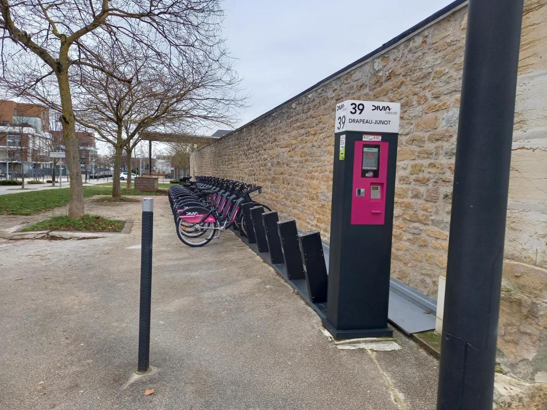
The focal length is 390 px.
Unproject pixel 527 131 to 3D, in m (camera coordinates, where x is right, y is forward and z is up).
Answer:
(1.60, 2.44, 0.46)

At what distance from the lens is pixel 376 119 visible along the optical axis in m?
3.12

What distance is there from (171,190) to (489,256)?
11331 millimetres

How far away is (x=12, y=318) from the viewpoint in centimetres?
367

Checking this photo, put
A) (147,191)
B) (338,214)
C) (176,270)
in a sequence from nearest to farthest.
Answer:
(338,214)
(176,270)
(147,191)

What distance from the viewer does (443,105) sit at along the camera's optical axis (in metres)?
3.79

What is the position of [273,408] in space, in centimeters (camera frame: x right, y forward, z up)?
(0, 236, -124)

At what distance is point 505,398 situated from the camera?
2270 mm

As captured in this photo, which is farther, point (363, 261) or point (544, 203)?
point (363, 261)

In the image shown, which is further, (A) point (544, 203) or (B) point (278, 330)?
(B) point (278, 330)

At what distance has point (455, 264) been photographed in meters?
1.72

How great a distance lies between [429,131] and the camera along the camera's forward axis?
3977mm

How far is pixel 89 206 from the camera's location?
45.5ft

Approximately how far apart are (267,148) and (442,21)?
6177 millimetres

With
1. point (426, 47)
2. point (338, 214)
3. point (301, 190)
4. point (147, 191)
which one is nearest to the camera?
point (338, 214)

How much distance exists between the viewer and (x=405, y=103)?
440 centimetres

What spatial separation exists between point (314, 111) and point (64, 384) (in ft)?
18.1

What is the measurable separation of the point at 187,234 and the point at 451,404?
6.23 meters

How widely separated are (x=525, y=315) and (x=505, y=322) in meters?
0.16

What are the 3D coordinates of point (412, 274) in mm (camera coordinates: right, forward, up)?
(1503, 4188, -758)

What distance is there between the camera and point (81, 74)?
9.77 metres

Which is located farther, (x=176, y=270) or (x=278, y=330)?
(x=176, y=270)

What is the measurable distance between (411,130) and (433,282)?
1661mm
